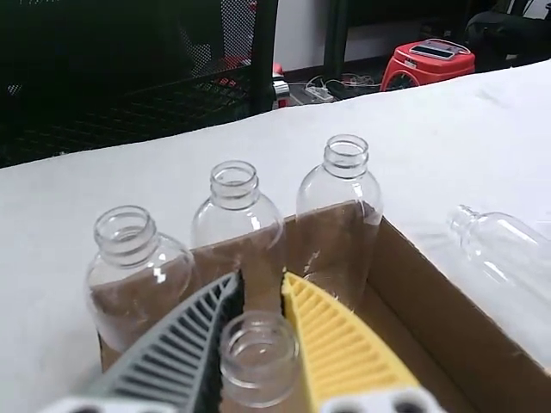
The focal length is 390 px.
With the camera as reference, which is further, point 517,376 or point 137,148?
point 137,148

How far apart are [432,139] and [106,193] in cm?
32.1

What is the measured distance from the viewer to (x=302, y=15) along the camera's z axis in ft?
5.785

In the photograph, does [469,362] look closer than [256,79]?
Yes

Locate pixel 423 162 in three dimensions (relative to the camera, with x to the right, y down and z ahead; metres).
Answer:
(0.141, -0.044, 0.376)

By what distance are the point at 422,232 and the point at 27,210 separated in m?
0.303

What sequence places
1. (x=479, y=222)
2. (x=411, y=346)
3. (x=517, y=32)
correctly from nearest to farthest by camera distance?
(x=411, y=346), (x=479, y=222), (x=517, y=32)

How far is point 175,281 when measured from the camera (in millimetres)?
139

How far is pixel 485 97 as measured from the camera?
0.497m

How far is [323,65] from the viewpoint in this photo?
1.861 metres

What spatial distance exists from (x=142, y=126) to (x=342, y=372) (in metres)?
0.603

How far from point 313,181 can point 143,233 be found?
0.085 metres

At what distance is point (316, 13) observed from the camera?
1.777 meters

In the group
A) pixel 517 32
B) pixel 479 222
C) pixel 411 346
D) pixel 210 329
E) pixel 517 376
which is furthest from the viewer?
pixel 517 32

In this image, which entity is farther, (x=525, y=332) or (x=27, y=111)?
(x=27, y=111)

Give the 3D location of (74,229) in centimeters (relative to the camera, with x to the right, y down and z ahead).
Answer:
(-14.7, 1.6, 28.3)

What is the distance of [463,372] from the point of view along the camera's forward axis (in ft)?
0.655

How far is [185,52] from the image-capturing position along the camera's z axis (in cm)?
58.8

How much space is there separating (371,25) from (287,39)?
16.60 inches

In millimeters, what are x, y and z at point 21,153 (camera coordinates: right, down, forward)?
(-371, -78, 564)

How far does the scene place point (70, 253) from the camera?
266 mm

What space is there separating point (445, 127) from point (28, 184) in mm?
412

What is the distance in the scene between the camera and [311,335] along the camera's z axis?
0.337ft
